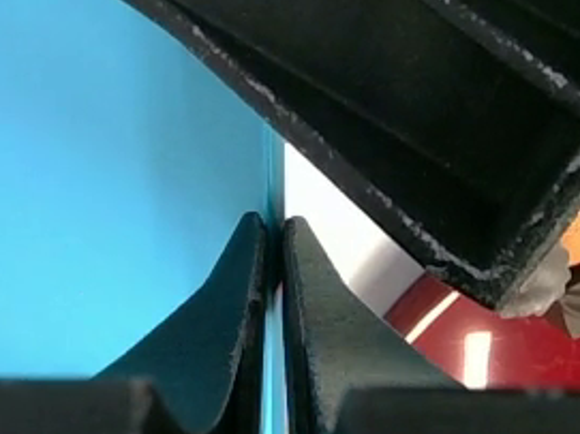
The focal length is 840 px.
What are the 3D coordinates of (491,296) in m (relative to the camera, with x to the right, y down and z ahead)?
(0.022, 0.009, 0.094)

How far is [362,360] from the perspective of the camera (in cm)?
8.5

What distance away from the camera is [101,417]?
0.113 ft

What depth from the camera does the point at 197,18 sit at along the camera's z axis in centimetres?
10.5

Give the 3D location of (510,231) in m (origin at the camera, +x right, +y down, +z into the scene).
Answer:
(0.024, 0.002, 0.093)

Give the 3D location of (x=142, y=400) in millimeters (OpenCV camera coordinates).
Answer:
(-6, 8, 37)

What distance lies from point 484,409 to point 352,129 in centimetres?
7.0

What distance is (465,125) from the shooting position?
0.10m

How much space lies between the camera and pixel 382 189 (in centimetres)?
9.7

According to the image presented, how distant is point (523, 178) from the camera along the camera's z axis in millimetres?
96

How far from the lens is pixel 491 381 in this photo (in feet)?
1.02

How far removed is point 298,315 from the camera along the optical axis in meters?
0.10

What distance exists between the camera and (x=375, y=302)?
0.934 ft
